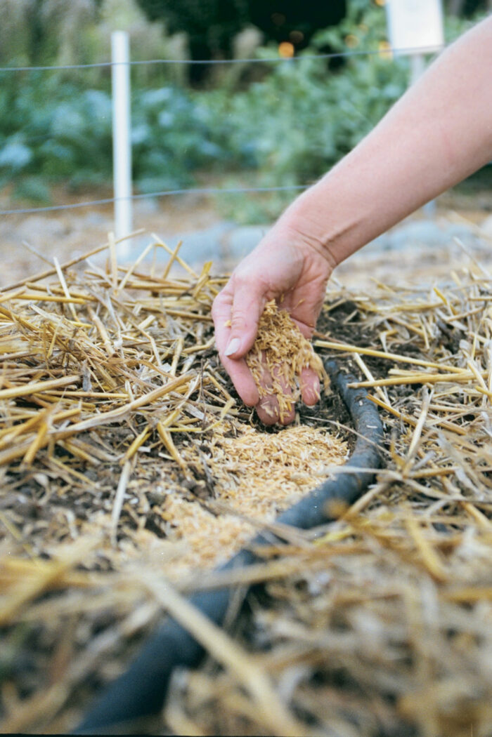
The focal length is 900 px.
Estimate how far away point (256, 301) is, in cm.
117.9
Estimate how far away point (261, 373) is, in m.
1.20
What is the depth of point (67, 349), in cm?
109.6
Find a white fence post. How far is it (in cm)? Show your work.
Location: (122, 133)
Endpoints: (120, 31), (127, 254)
Size in the image = √((127 - 120)² + (254 - 31)²) = 223 px
True size ≈ 65.0 cm
Depth = focal length · true size / size in the image = 900 · 65.0 / 223 = 262.3 cm
